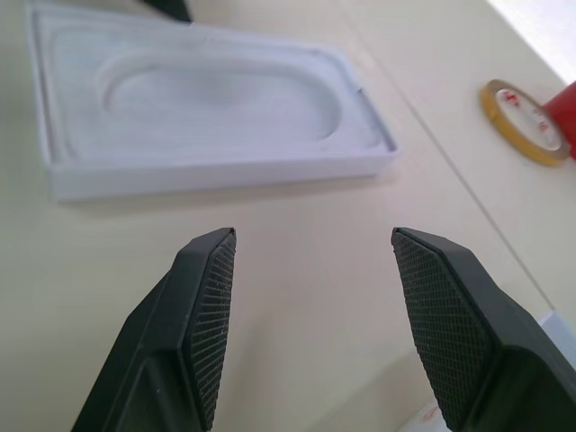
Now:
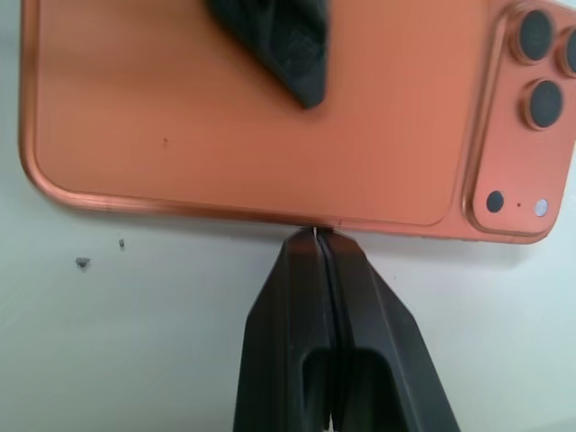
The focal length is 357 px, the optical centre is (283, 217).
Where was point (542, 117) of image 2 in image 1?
out of view
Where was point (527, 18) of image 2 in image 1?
out of view
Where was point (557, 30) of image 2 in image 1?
out of view
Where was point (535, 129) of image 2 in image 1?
out of view
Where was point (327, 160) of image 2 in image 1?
out of view
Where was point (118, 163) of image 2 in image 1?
out of view
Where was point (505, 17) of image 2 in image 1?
out of view
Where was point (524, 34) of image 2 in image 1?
out of view
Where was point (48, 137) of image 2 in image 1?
out of view
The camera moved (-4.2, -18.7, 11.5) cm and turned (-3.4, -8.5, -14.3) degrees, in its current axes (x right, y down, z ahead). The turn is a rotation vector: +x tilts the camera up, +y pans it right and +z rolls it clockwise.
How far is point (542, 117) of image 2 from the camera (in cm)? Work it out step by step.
Match in image 1: out of view, so can't triangulate
Estimated depth ≈ 11.0 cm
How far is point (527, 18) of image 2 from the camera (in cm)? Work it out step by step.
Match in image 1: out of view, so can't triangulate
Estimated depth ≈ 10.3 cm
